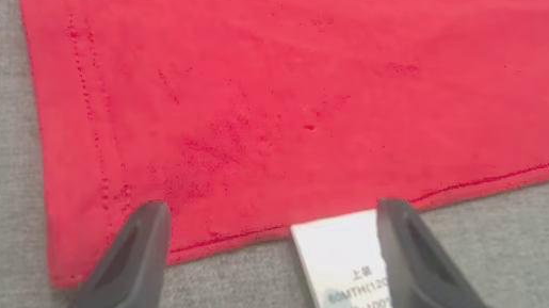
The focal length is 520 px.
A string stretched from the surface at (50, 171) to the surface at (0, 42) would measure 4.5cm.
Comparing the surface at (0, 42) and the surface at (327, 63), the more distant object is the surface at (327, 63).
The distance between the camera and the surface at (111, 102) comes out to 14.0cm.
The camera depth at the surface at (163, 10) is 16.6cm.
